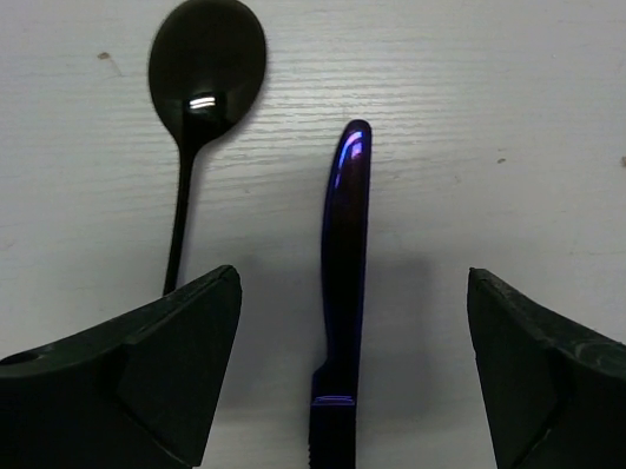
please estimate depth for the black spoon
A rough figure will do. Tell me briefly. -> I'd estimate 16 cm.
How far apart sideways are the gripper tips and the black spoon, and in what direction? A rough figure will do. Tell me briefly. -> It's 5 cm left.
you're the gripper. is the blue knife less than 1.3 cm from your fingertips? Answer yes or no. -> no
